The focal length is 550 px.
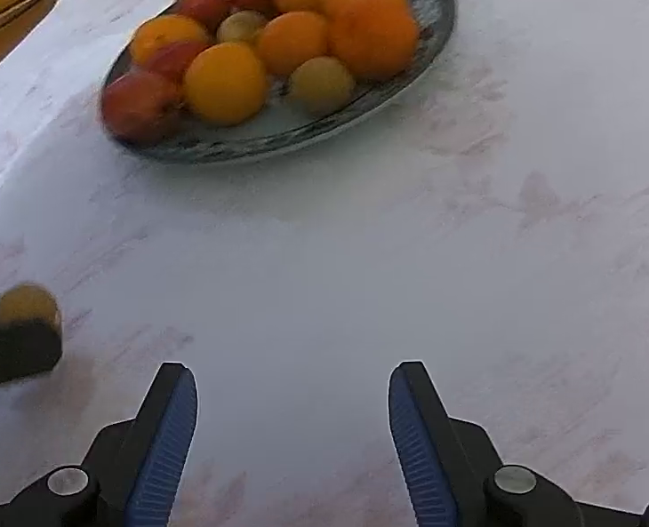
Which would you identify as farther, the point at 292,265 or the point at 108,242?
the point at 108,242

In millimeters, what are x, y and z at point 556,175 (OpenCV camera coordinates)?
(80, -29, 175)

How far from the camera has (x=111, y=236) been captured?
0.21 meters

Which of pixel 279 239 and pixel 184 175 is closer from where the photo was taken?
pixel 279 239

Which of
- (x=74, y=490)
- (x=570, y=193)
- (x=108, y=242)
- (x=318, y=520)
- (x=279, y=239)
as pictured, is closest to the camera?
(x=74, y=490)

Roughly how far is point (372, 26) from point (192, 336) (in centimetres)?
13.1

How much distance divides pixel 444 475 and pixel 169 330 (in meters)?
0.12

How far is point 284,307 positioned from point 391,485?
2.63 inches

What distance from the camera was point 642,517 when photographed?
0.07 m

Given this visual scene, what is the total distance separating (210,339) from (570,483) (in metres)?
0.12

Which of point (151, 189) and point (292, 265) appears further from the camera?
point (151, 189)

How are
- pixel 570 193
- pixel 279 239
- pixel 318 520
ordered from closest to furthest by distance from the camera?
pixel 318 520, pixel 570 193, pixel 279 239

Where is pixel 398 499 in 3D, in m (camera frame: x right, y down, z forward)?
(0.020, 0.061, 0.132)

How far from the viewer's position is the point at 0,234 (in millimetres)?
236

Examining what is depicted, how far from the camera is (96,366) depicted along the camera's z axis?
0.584 ft

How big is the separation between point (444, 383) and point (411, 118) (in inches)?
4.30

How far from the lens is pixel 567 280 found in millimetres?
154

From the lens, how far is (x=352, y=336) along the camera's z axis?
6.40 inches

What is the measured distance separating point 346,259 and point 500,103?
9.1 centimetres

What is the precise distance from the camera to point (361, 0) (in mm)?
199

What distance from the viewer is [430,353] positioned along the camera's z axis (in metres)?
0.15

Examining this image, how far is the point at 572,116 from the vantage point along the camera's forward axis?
188 mm

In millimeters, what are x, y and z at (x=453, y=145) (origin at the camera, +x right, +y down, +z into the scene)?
(48, -43, 196)
